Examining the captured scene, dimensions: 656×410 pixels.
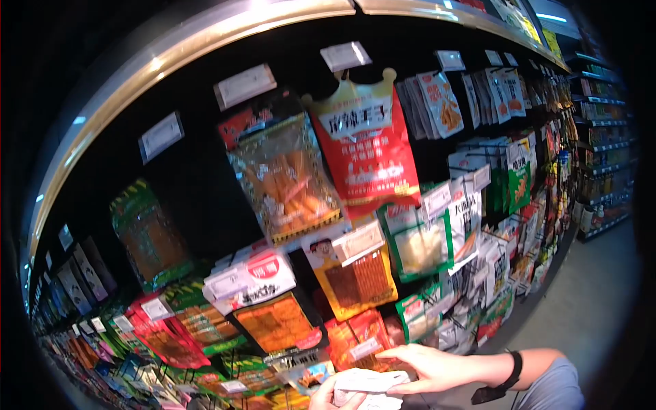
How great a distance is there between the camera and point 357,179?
1.192 ft

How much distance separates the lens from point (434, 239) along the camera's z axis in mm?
464

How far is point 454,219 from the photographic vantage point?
45.1cm

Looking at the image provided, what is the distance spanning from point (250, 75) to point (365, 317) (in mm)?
615

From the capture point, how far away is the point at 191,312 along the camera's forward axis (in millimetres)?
383

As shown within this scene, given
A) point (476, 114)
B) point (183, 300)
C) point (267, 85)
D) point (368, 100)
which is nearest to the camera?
point (267, 85)

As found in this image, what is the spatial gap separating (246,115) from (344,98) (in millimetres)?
164

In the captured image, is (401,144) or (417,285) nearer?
(401,144)

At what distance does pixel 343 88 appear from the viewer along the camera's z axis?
1.026 feet

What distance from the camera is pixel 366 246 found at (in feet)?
1.072

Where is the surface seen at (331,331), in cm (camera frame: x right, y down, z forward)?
(0.5, 36.3, 54.2)

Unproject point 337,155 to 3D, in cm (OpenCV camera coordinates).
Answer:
(1.2, -9.1, 36.0)

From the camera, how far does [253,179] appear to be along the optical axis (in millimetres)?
312

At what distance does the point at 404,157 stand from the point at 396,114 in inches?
2.89

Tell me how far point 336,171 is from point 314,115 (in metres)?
0.109

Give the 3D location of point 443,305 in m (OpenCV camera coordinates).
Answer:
(0.295, 0.254, 0.448)

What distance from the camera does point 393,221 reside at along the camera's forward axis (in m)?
0.455

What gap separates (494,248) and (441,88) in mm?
556

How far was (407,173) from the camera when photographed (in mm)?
336

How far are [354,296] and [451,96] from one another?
539 millimetres

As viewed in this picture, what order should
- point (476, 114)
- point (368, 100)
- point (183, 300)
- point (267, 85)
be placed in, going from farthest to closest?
point (476, 114), point (183, 300), point (368, 100), point (267, 85)

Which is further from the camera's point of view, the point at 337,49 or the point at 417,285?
the point at 417,285

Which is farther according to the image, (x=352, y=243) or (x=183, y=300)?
(x=183, y=300)
